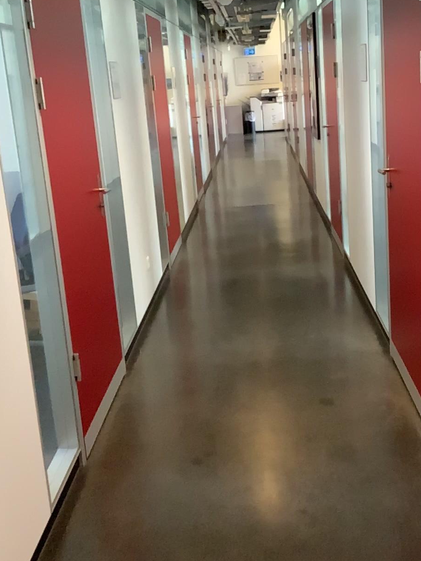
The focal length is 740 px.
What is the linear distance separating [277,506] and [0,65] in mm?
1881

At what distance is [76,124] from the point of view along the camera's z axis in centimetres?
346

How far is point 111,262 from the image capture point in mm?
4076

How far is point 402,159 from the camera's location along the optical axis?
326 centimetres

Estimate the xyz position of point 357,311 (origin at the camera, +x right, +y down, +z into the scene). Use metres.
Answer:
(0.98, 0.21, 4.86)

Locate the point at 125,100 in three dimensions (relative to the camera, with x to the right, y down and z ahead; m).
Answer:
(-0.53, -1.11, 4.55)

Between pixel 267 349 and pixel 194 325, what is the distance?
0.71 meters

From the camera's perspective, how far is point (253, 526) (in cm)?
267

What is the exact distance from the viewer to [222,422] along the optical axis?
3486 mm

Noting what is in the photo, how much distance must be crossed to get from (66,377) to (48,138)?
98 cm

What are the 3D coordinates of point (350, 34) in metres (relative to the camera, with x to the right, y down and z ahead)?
(0.86, -1.51, 4.43)

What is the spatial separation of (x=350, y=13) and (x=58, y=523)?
10.7 feet

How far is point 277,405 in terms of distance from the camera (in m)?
3.62

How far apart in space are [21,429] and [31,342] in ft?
1.54

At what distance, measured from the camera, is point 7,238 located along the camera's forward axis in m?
2.45

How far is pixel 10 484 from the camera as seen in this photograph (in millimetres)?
2362

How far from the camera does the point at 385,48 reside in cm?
350
